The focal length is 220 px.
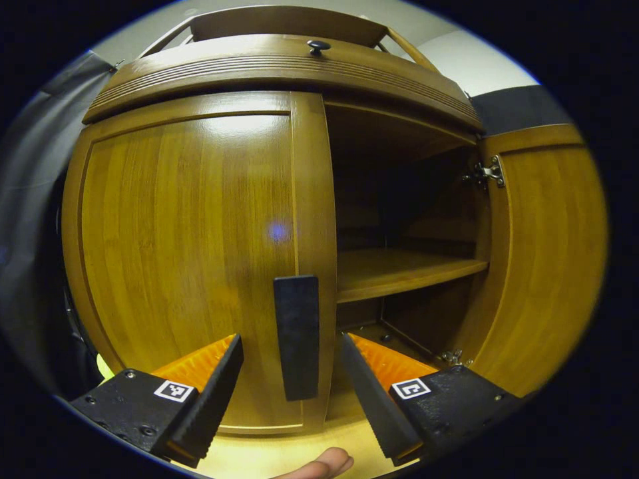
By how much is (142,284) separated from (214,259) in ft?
0.23

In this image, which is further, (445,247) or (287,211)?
(445,247)

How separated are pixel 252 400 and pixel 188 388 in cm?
15.9

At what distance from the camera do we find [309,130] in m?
0.15

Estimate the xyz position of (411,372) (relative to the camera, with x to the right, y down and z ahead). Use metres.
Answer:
(0.052, 0.078, 0.084)

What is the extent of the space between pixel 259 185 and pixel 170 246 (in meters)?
0.09

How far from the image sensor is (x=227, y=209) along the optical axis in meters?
0.14

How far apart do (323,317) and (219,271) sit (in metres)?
0.09

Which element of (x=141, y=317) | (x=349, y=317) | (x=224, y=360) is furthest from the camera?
(x=349, y=317)

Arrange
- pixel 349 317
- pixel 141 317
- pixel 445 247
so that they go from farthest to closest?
pixel 349 317, pixel 445 247, pixel 141 317

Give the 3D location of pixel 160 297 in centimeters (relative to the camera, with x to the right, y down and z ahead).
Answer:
(-12.5, 5.4, 13.0)

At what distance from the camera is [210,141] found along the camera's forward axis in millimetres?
135

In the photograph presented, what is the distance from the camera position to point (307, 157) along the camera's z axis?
6.14 inches

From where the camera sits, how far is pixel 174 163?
0.421 ft

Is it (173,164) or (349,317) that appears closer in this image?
(173,164)

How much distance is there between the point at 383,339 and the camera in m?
0.52

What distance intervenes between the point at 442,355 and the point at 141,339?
1.665 feet

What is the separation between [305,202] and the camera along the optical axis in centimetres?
15.7

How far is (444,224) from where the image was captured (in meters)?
0.38

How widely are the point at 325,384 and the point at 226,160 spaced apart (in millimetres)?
253

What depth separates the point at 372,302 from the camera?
2.060 ft

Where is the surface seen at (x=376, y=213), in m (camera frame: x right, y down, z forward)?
(0.169, -0.085, 0.609)

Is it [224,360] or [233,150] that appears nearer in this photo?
[224,360]
